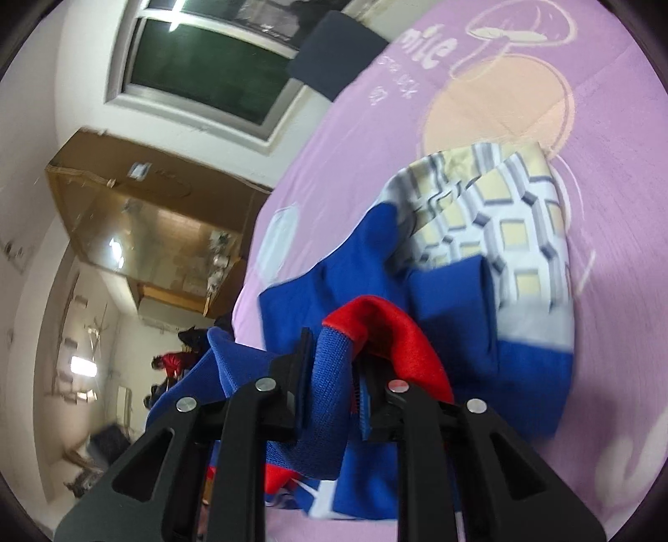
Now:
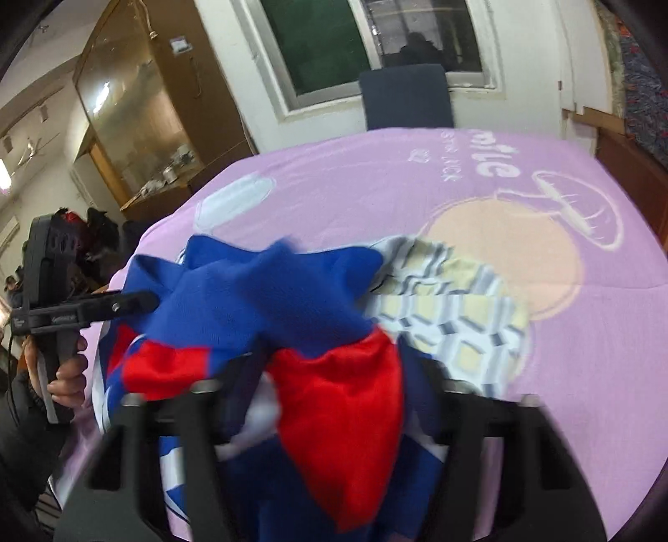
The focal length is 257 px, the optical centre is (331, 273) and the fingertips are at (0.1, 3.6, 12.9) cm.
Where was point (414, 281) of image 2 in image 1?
[434, 201]
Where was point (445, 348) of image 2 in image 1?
[489, 238]
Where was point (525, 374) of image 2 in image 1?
[576, 212]
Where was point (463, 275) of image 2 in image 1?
[465, 166]
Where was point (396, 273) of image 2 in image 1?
[418, 205]
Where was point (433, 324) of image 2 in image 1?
[468, 225]
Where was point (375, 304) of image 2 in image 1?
[417, 244]
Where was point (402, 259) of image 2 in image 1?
[413, 191]
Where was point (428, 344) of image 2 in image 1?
[474, 245]
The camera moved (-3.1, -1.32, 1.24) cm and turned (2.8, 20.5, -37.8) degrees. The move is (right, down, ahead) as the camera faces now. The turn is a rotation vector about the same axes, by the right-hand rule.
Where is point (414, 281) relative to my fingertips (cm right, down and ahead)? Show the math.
In image 1: (434, 201)
Lens distortion: too large to triangulate
Estimated depth ≈ 17.3 cm
Right of the camera ≈ 5.8 cm
Down from the camera ≈ 0.5 cm
Offset = (right, down, depth) - fingertips = (5.8, 0.5, 17.3) - (0.1, 3.6, 12.9) = (5.7, -3.1, 4.4) cm
Between the fingers? no
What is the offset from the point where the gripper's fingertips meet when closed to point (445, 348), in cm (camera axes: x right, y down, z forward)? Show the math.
In image 1: (489, 238)
Lens distortion: too large to triangulate
Estimated depth ≈ 13.2 cm
Right of the camera ≈ 6.5 cm
Down from the camera ≈ 4.3 cm
Offset = (right, down, depth) - fingertips = (6.5, 4.3, 13.2) - (0.1, 3.6, 12.9) = (6.4, 0.7, 0.3) cm
Between the fingers? no
